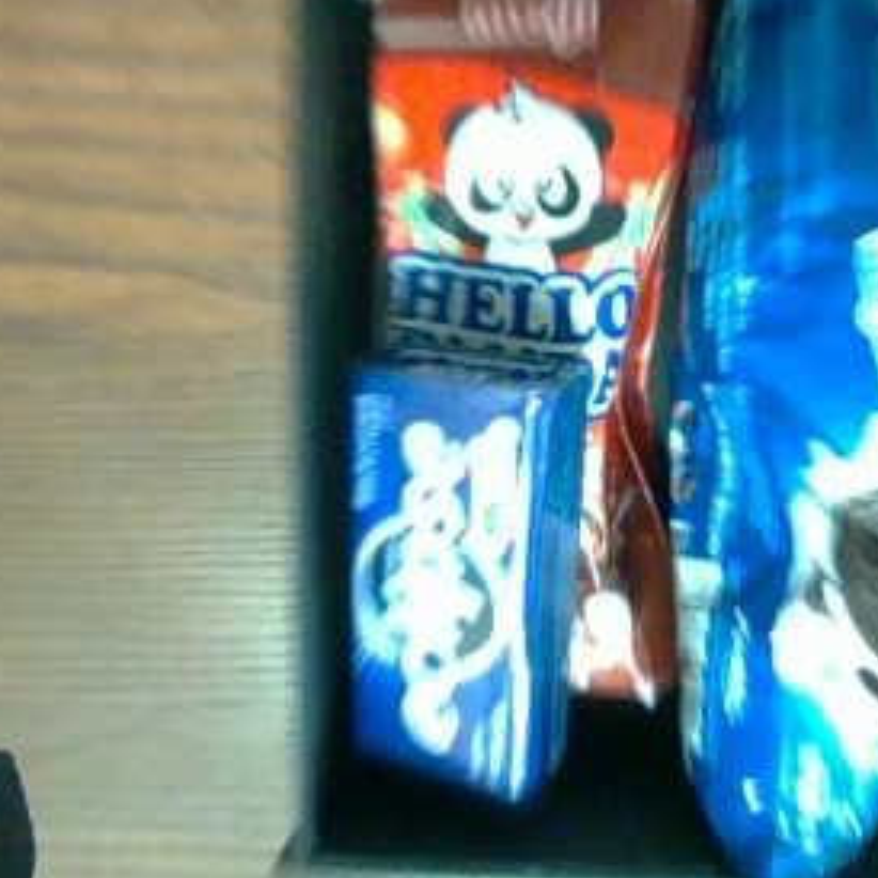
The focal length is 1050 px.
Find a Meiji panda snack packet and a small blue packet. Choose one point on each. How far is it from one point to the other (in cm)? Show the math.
Meiji panda snack packet: at (536, 56), depth ≈ 17.9 cm
Small blue packet: at (466, 472), depth ≈ 17.6 cm
Offset across the image ≈ 7.3 cm
Depth offset = 17.9 - 17.6 = 0.3 cm
Distance = √(offset across the image² + depth offset²) = √(7.3² + 0.3²) = 7.3 cm
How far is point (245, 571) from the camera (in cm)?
26.3
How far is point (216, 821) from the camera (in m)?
0.275
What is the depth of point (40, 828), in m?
0.278
